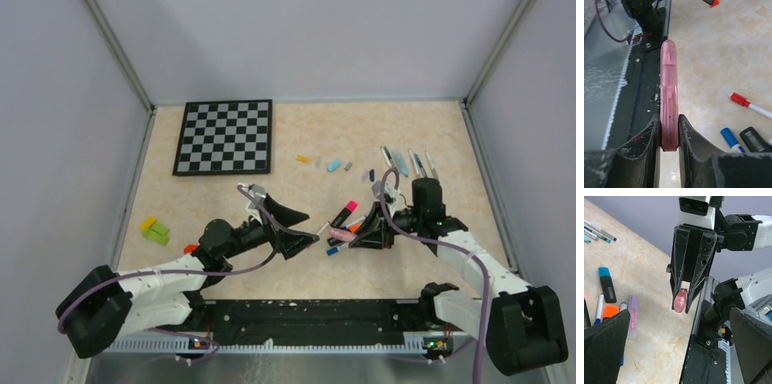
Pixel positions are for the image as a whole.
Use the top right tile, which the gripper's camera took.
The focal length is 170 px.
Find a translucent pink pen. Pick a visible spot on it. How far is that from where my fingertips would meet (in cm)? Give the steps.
Where the fingertips would meet: pixel (671, 118), depth: about 14.9 cm
Translucent pink pen: pixel (669, 90), depth: about 12.2 cm
Ahead = object depth - fingertip depth = 12.2 - 14.9 = -2.7 cm
Right of the fingertips: about -0.1 cm
Down from the fingertips: about -2.4 cm
Straight-line distance = sqrt(ahead^2 + right^2 + down^2) = sqrt((-2.7)^2 + (-0.1)^2 + (-2.4)^2) = 3.6 cm
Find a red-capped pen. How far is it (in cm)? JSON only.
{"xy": [760, 111], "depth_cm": 26.5}
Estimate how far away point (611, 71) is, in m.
0.50
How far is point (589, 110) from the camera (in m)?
0.44
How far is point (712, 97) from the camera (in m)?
0.32
